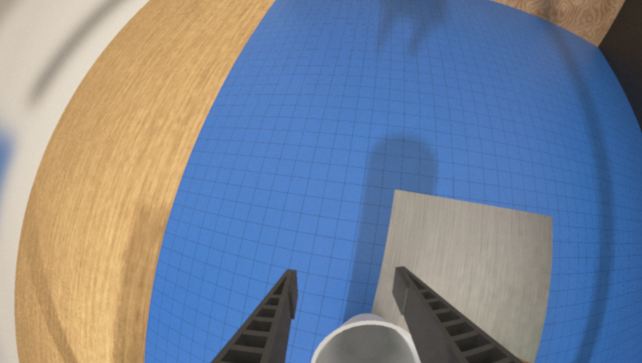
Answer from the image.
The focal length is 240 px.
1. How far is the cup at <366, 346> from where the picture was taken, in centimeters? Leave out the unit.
22.9
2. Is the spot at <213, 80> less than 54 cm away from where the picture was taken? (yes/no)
No.
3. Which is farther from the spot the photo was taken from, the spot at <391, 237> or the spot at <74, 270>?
spot at <74, 270>
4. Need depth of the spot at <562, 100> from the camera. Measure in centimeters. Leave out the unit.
29.8
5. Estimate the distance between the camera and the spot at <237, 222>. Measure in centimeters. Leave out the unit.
31.4
